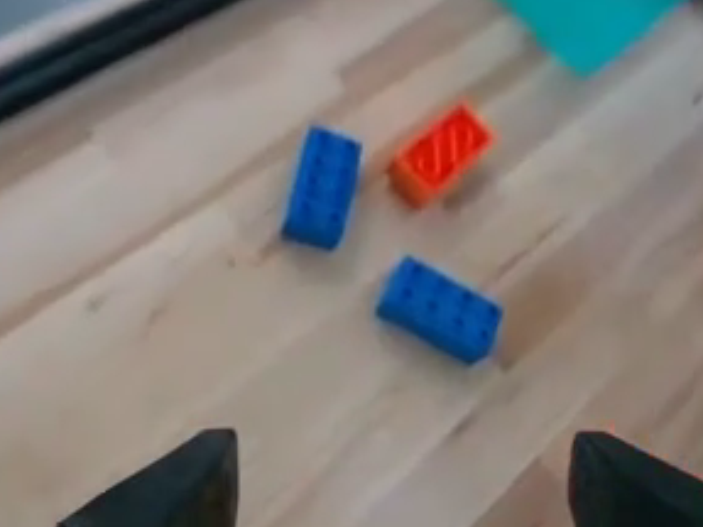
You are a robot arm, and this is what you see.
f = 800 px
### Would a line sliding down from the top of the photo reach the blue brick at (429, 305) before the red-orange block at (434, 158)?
No.

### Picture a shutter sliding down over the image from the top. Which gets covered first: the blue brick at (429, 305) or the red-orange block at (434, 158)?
The red-orange block.

